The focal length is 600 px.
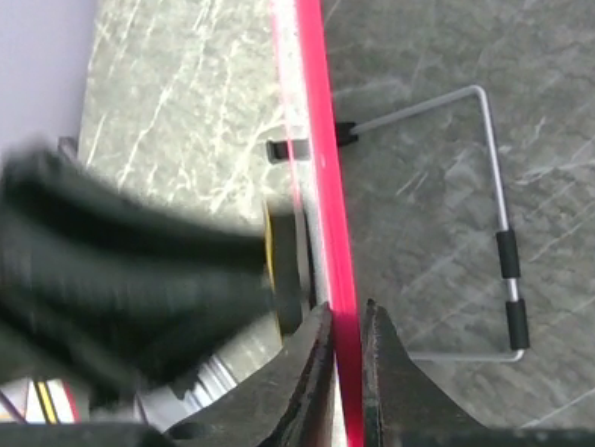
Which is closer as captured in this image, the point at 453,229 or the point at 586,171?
the point at 586,171

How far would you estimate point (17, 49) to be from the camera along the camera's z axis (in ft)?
2.37

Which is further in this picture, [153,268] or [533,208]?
[533,208]

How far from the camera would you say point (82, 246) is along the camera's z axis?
24.6 cm

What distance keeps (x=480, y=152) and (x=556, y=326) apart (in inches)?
4.04

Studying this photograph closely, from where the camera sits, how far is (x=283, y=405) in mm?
84

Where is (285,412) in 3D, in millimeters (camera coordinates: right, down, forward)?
(-2, 26, 82)

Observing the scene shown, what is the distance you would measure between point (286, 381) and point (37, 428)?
0.06 m

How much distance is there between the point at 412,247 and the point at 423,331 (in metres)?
0.05

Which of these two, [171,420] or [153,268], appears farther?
[171,420]

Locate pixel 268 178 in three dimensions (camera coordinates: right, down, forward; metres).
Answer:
(-0.021, -0.035, 0.478)

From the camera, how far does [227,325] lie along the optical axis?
0.26 m

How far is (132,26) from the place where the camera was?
2.096ft

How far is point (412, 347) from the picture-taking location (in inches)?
14.71

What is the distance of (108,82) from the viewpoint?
0.70 meters

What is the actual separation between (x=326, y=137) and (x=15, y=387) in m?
0.21

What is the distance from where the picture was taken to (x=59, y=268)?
0.740 ft

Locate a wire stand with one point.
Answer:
(500, 218)
